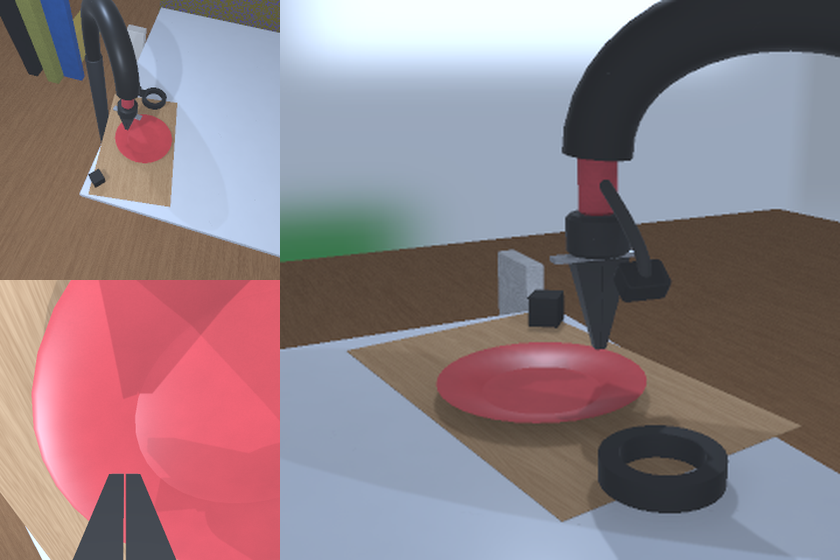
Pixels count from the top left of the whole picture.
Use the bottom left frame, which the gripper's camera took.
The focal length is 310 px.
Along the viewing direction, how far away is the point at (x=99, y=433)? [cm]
~15.9 cm.

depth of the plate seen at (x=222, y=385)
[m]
~0.152 m.

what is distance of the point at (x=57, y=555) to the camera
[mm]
~242 mm.

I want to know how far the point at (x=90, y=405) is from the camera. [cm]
~14.7 cm.

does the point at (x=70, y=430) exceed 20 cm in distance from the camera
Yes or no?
No.

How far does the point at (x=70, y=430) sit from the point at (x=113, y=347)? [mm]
~49 mm.

